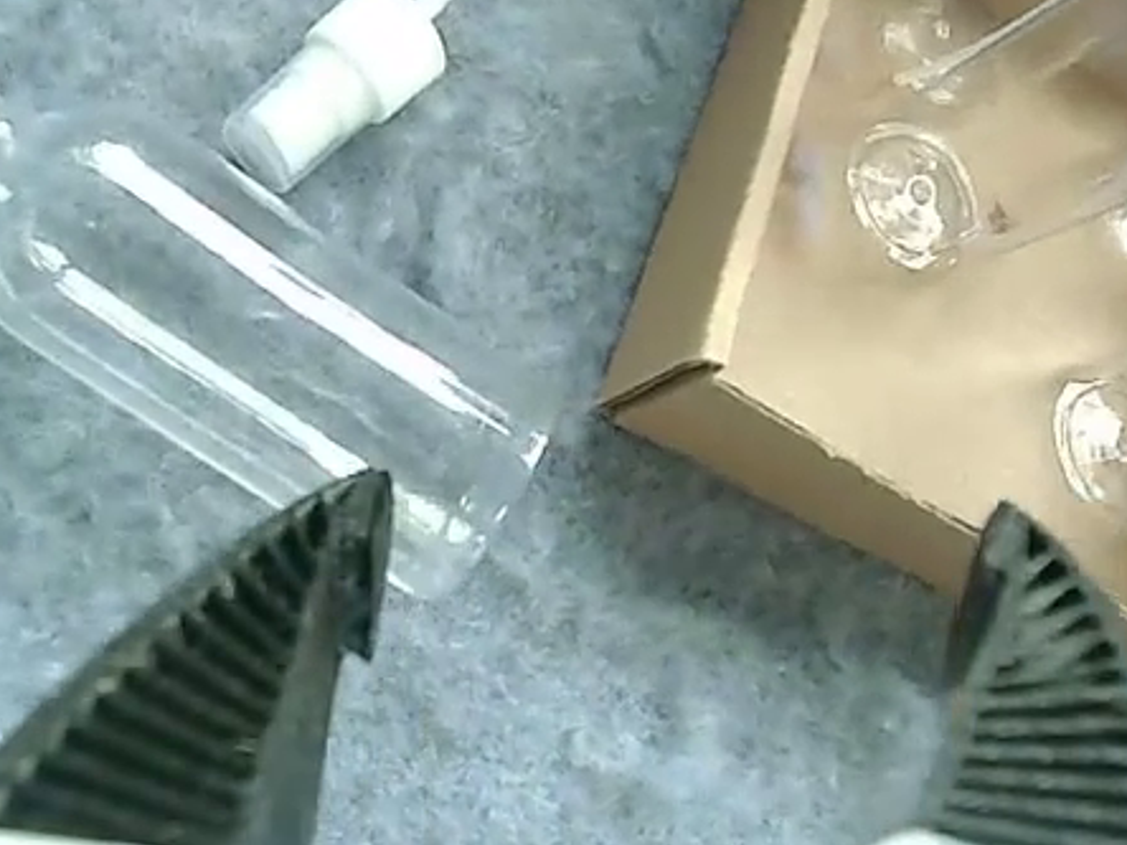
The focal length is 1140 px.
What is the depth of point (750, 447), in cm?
21.0
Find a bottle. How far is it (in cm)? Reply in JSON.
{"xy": [123, 252], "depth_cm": 20.5}
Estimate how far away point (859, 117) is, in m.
0.27
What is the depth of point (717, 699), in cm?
21.9
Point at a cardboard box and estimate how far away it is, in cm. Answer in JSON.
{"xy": [879, 407], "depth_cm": 25.0}
